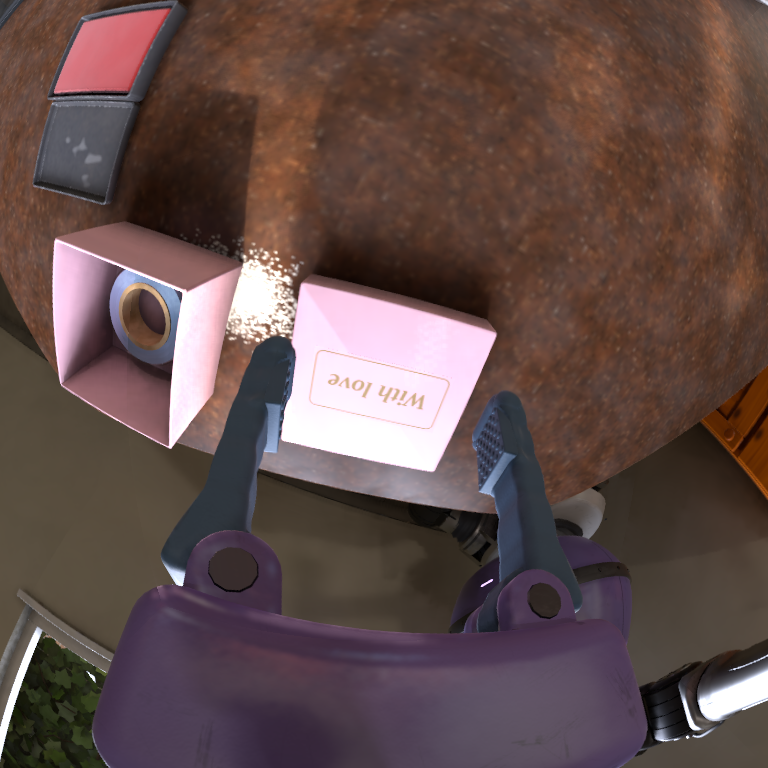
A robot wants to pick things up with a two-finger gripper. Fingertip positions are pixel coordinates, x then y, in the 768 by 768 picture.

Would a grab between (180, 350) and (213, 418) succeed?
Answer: No

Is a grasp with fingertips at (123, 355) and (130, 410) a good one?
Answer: Yes

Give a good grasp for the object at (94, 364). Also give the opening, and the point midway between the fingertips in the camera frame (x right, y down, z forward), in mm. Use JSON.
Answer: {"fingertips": [[151, 281], [166, 220]], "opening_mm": 35, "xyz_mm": [-118, -69, 134]}

